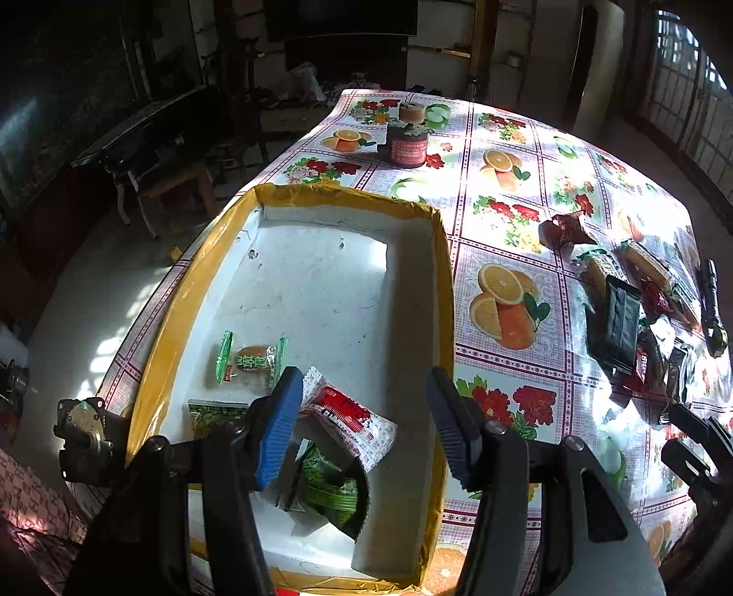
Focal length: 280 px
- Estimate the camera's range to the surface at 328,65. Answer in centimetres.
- 174.7 centimetres.
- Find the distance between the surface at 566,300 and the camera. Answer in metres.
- 0.229 metres.
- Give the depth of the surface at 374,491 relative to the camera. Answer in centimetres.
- 14.6 centimetres.
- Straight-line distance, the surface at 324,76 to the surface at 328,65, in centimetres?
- 12.8 centimetres.
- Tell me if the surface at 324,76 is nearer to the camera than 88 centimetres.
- No.
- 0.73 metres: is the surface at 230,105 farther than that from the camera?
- Yes.
